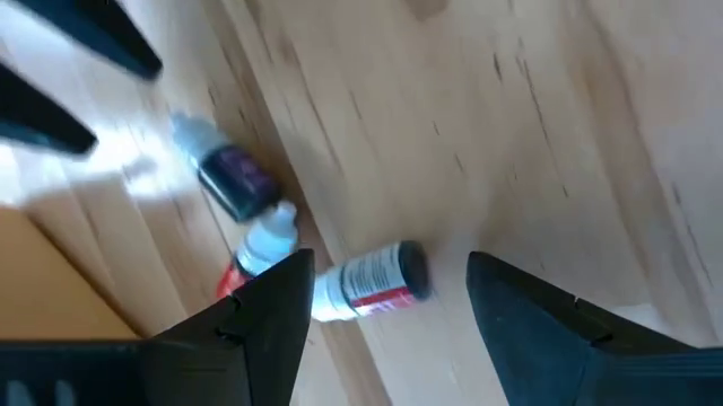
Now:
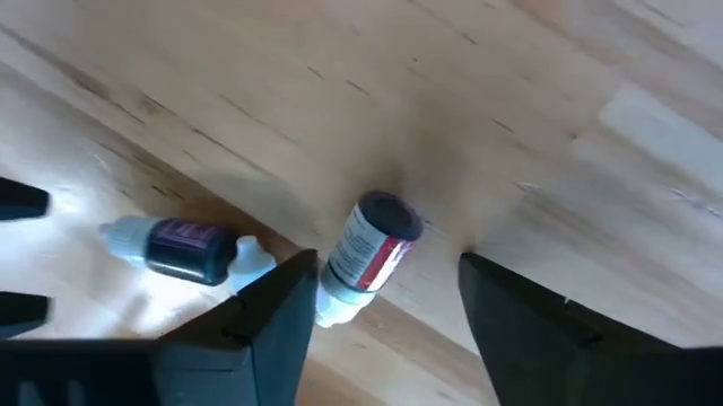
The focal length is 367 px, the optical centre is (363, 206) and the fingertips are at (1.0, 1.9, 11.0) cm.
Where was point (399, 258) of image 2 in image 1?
[398, 305]
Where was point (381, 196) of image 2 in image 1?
[416, 251]
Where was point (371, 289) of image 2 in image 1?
[358, 310]
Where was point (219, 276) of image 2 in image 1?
[247, 217]
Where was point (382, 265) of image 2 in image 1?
[382, 300]
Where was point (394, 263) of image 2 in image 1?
[392, 306]
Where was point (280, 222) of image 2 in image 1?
[321, 211]
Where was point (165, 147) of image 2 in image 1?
[274, 89]
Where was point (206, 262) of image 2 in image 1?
[246, 203]
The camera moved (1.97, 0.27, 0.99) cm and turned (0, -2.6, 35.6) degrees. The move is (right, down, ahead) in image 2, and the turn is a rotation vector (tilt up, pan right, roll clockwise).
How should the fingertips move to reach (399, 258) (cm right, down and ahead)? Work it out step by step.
Same point in image 1: (398, 305)
Lens distortion: small
Without the rotation = (398, 305) rotated by (0, 2.6, -35.6) degrees = (466, 262)
Disparity in x = 466 - 399 = 67 px
Pixels from centre = 466 - 363 = 103 px
Depth = (focal length * move right - pixels from centre * move ahead) / disparity = (367 * 1.97 - 103 * 0.99) / 67 = (722.99 - 101.97) / 67 = 621.02 / 67 = 9.3 cm
Right of the camera = (x - centre x) * depth / focal length = (399 - 363) * 9.3 / 367 = 0.9 cm
Down from the camera = (y - centre y) * depth / focal length = (258 - 206) * 9.3 / 367 = 1.3 cm
Offset = (right, down, depth) - fingertips = (0.9, 1.3, 9.3) - (1.0, 1.9, 11.0) = (-0.1, -0.6, -1.7) cm
Would closing now pinch that exact spot? maybe
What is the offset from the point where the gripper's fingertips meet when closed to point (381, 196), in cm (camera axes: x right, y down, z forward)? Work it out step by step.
Same point in image 1: (416, 251)
Lens distortion: small
Without the rotation = (416, 251) rotated by (0, 2.6, -35.6) degrees = (449, 207)
Disparity in x = 449 - 381 = 68 px
Pixels from centre = 449 - 363 = 86 px
Depth = (focal length * move right - pixels from centre * move ahead) / disparity = (367 * 1.97 - 86 * 0.99) / 68 = (722.99 - 85.14) / 68 = 637.85 / 68 = 9.4 cm
Right of the camera = (x - centre x) * depth / focal length = (381 - 363) * 9.4 / 367 = 0.5 cm
Down from the camera = (y - centre y) * depth / focal length = (196 - 206) * 9.4 / 367 = -0.3 cm
Offset = (right, down, depth) - fingertips = (0.5, -0.3, 9.4) - (1.0, 1.9, 11.0) = (-0.5, -2.2, -1.6) cm
Would closing now pinch that exact spot? no
